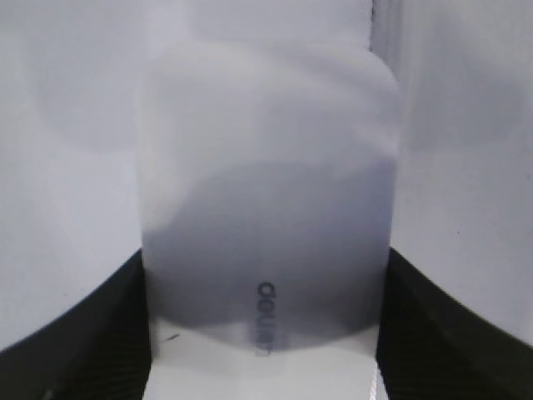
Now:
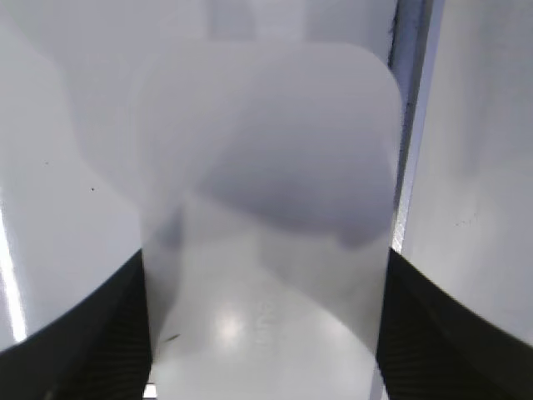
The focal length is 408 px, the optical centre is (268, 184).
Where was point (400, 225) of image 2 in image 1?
hidden
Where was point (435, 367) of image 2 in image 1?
on the gripper
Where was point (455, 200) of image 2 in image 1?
hidden
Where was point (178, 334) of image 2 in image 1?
moved
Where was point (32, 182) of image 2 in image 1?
hidden
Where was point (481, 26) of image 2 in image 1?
[416, 199]
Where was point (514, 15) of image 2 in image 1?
[434, 192]
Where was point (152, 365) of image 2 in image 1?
moved
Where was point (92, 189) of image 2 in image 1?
hidden
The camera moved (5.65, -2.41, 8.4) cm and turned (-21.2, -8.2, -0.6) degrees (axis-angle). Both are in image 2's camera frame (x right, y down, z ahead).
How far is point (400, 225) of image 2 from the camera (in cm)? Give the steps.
Same point in image 1: hidden, so can't triangulate
Estimated depth ≈ 22.2 cm
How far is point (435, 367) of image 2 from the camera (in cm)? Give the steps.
Same point in image 1: it moves with the camera, so can't triangulate
Estimated depth ≈ 7.4 cm
